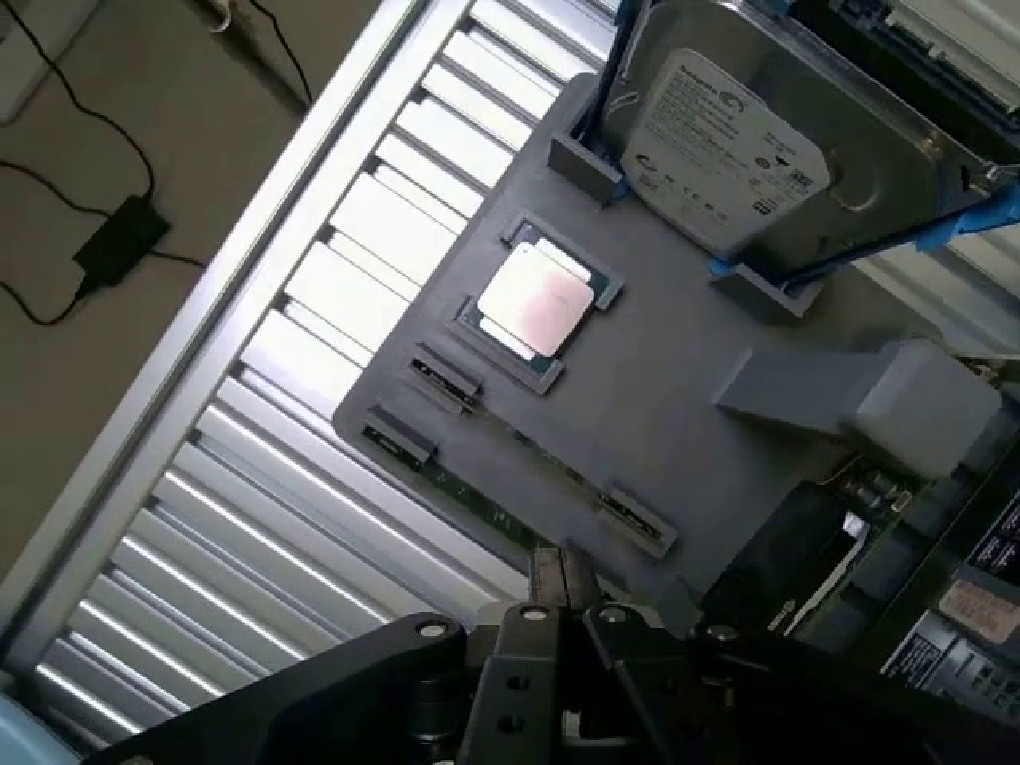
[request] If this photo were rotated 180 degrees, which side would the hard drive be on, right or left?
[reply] left
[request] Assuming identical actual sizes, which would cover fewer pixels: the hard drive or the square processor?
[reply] the square processor
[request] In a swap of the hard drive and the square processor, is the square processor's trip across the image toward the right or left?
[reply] right
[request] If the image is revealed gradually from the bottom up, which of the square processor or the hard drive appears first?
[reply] the square processor
